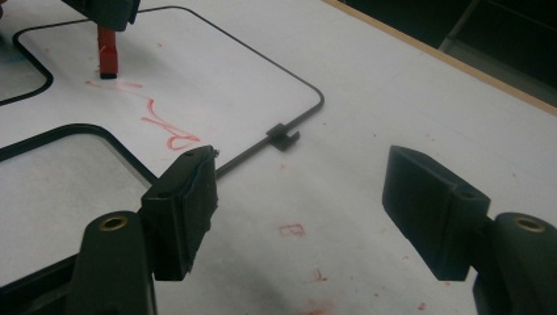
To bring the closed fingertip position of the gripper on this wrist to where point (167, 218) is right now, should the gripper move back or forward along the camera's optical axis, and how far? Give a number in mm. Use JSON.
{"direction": "back", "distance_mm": 48}

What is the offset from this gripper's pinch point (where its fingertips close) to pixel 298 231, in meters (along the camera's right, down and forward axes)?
(0.003, 0.035, 0.045)

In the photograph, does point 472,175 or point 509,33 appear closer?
point 472,175

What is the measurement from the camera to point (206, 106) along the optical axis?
0.21 m

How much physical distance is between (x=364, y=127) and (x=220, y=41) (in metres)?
0.16

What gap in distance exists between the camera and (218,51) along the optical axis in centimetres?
26.3

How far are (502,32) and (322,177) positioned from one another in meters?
1.60

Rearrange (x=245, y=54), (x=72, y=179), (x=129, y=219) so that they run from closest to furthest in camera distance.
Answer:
1. (x=129, y=219)
2. (x=72, y=179)
3. (x=245, y=54)

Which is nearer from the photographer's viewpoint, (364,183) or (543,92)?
(364,183)

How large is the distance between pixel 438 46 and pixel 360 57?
1448mm

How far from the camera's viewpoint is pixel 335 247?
6.14 inches

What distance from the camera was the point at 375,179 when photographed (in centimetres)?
19.9

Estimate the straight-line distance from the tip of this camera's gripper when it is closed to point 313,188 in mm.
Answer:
71

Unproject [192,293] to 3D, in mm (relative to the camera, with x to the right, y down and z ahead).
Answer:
(-38, 60, 125)

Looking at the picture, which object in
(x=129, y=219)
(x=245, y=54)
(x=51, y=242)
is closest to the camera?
(x=129, y=219)

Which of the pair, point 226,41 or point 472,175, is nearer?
point 472,175

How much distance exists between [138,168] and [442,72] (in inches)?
14.05

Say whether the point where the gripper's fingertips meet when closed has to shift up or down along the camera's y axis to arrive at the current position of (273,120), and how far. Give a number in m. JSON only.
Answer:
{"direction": "up", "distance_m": 0.034}

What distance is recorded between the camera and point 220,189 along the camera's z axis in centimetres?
16.5

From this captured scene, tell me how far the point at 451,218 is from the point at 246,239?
0.330 ft

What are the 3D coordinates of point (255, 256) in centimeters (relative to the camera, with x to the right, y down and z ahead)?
(-1.1, 5.0, 14.3)

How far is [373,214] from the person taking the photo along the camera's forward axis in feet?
0.58

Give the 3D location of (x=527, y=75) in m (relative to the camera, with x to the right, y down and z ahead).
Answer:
(1.147, -0.376, 1.303)

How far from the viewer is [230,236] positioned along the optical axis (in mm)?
147

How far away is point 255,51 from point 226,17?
0.08 meters

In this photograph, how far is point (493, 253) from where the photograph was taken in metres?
0.06

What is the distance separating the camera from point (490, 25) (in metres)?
1.31
